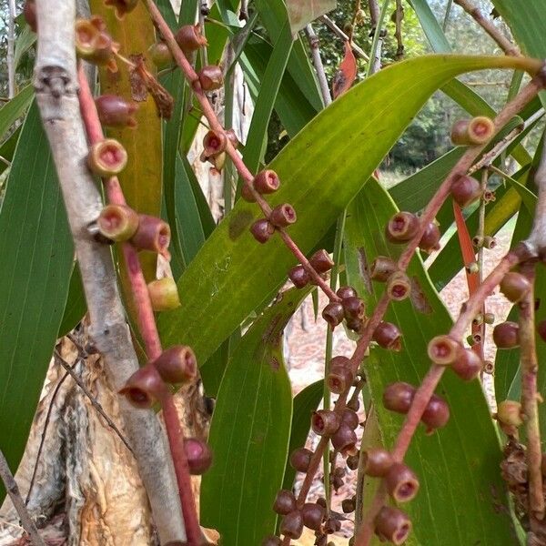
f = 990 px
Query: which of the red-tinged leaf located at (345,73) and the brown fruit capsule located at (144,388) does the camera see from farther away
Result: The red-tinged leaf
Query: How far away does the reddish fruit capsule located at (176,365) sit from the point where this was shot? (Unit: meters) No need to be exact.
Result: 0.11 meters
